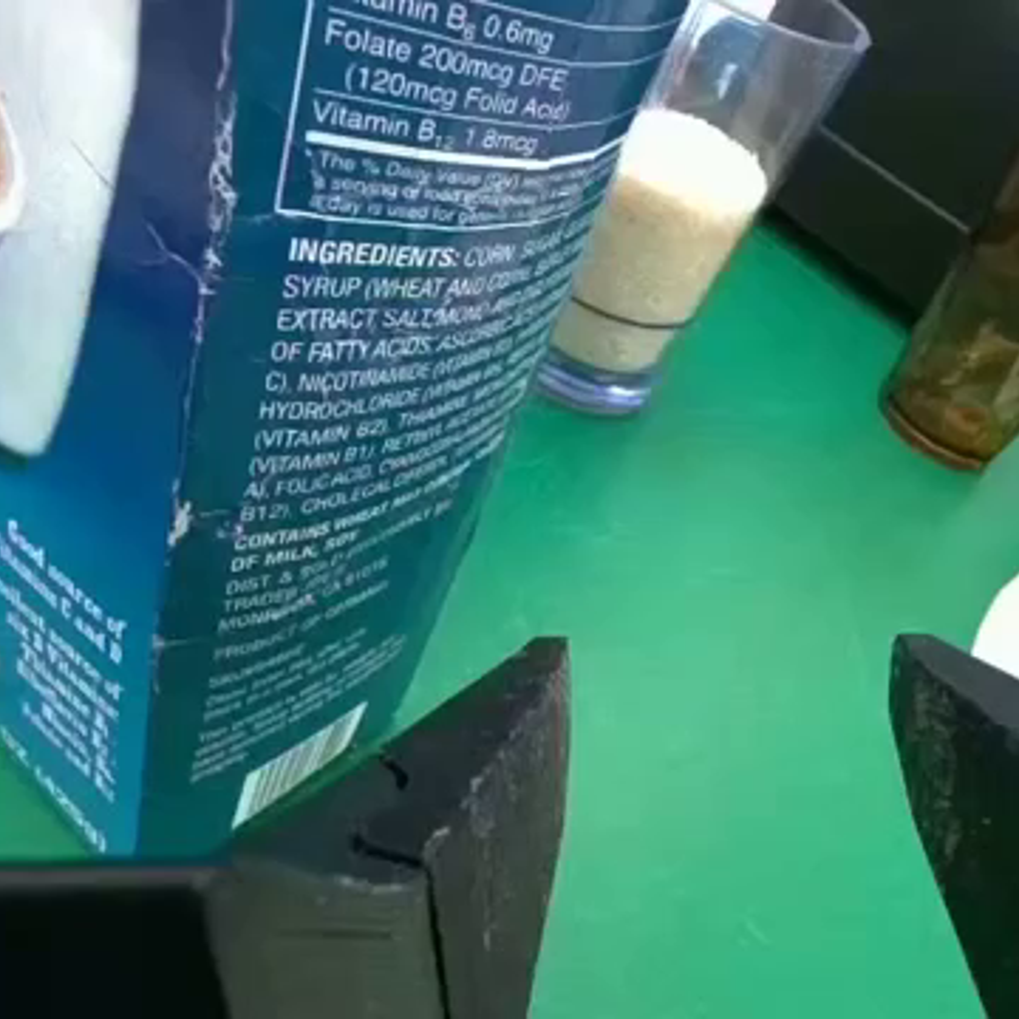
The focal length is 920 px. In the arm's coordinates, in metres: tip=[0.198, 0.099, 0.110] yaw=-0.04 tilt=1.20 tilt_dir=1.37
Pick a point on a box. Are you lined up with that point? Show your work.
Box: at (106, 425)
Where the gripper would land if lowered vertically: below the picture
Error right in the picture ≈ -0.079 m
Error up in the picture ≈ 0.024 m
Picture right, in the arm's axes = (cos(yaw), sin(yaw)) = (cos(-0.04), sin(-0.04)) = (0.999, -0.040)
Picture up, in the arm's axes = (-sin(yaw), cos(yaw)) = (0.040, 0.999)
Move = error right × picture right + error up × picture up = -0.079 × (0.999, -0.040) + 0.024 × (0.040, 0.999) = (-0.078, 0.027) m
New position = tip + move = (0.198, 0.099) + (-0.078, 0.027) = (0.120, 0.126) m
Length of the move = √((-0.078)² + 0.027²) = 0.083 m
Lined up (within 0.02 m)? 0.083 ≥ 0.02, so no
